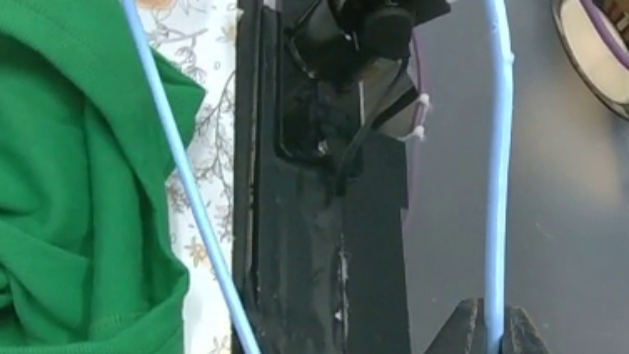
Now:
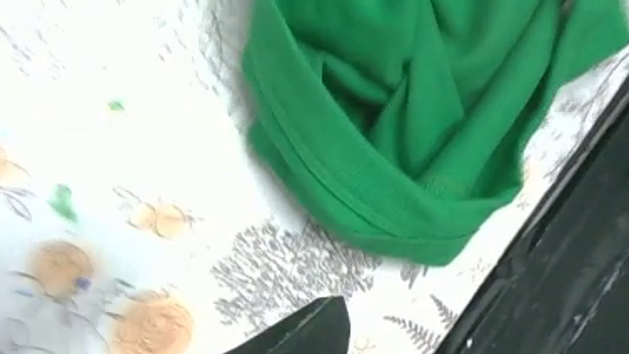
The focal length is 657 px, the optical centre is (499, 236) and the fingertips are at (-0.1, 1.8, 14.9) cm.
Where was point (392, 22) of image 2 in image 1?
out of view
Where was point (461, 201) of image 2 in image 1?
[136, 322]
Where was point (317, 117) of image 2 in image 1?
out of view
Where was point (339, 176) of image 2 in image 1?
out of view
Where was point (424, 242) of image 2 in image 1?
out of view
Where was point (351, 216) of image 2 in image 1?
out of view
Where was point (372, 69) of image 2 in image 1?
out of view
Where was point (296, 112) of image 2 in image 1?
out of view
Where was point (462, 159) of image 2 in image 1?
[110, 293]
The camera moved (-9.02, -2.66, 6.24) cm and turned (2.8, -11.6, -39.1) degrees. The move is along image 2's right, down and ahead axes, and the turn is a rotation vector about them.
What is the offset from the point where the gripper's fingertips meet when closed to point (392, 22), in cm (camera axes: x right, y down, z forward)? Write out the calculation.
In image 1: out of view, so can't triangulate
Depth ≈ 24.5 cm
Right of the camera = (x − centre x) × depth / focal length = (392 − 499) × 24.5 / 657 = -4.0 cm
Down from the camera = (y − centre y) × depth / focal length = (22 − 236) × 24.5 / 657 = -8.0 cm
From the fingertips = (right, down, depth) − fingertips = (-4.0, -8.0, 24.5) − (-0.1, 1.8, 14.9) = (-3.9, -9.8, 9.6) cm
Between the fingers? no
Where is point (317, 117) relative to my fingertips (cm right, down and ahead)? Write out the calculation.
In image 1: out of view, so can't triangulate
Depth ≈ 23.9 cm
Right of the camera = (x − centre x) × depth / focal length = (317 − 499) × 23.9 / 657 = -6.6 cm
Down from the camera = (y − centre y) × depth / focal length = (117 − 236) × 23.9 / 657 = -4.3 cm
From the fingertips = (right, down, depth) − fingertips = (-6.6, -4.3, 23.9) − (-0.1, 1.8, 14.9) = (-6.5, -6.1, 9.0) cm
Between the fingers? no
